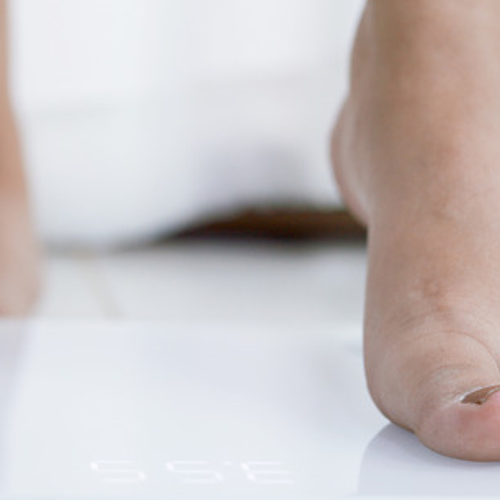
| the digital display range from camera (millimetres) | 479 |
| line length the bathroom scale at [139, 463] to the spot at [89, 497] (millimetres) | 38 |
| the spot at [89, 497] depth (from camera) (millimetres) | 448 |
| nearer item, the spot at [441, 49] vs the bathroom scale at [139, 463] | bathroom scale at [139, 463] |
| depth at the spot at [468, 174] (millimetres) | 596 |
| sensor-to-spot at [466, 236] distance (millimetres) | 580 |
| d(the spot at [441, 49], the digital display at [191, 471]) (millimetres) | 200 |
